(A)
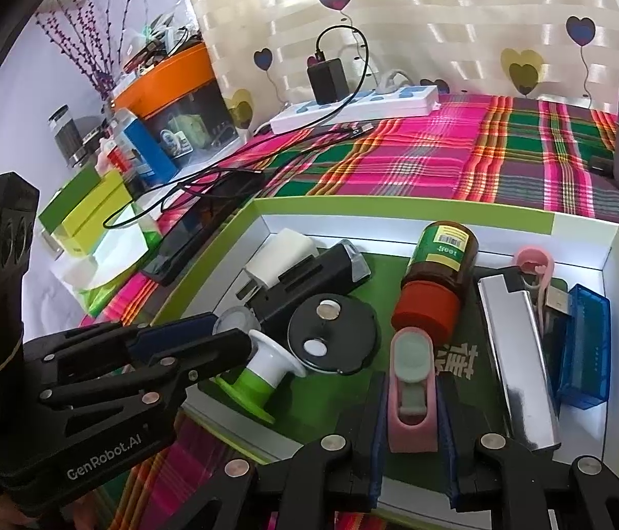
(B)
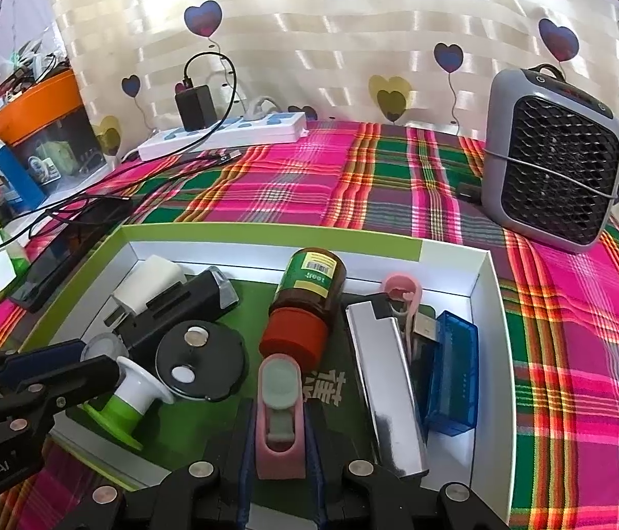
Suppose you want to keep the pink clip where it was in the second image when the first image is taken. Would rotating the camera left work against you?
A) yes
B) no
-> A)
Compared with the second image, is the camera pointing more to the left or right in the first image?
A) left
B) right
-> A)
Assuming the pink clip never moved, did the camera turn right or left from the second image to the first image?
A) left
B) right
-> A)
